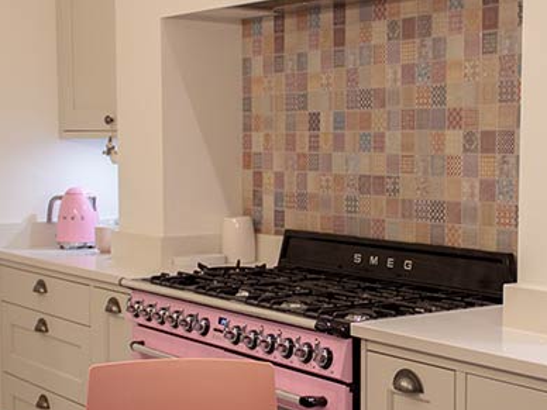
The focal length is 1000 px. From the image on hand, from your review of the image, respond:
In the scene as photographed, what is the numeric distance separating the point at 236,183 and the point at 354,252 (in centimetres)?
77

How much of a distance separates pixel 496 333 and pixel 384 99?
3.77 feet

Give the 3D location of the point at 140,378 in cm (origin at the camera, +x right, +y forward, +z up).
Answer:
(-26, 201, -34)

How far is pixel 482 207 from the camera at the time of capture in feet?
9.52

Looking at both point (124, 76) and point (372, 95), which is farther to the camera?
point (124, 76)

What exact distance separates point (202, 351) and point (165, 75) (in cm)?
117

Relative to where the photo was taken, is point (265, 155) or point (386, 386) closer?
point (386, 386)

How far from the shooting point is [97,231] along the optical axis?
4.32 metres

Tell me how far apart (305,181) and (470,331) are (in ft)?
4.52

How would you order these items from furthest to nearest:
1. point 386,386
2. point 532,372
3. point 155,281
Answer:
point 155,281 → point 386,386 → point 532,372

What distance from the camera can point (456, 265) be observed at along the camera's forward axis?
2934 millimetres

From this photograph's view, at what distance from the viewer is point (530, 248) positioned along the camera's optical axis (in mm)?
2349

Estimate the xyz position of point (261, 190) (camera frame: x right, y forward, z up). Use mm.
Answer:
(-44, 3823, 54)

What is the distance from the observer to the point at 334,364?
98.7 inches

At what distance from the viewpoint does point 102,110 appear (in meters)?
4.30

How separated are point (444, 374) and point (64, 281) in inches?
80.3

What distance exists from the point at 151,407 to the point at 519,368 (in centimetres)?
75

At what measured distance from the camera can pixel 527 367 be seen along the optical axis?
199 centimetres

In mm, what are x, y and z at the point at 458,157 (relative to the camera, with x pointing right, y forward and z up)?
(560, 2980, 145)

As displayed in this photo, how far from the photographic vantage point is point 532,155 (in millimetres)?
2333

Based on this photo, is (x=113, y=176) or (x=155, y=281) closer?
(x=155, y=281)

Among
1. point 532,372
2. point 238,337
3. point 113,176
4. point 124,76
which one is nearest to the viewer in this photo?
point 532,372

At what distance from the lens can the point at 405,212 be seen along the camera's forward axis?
319cm
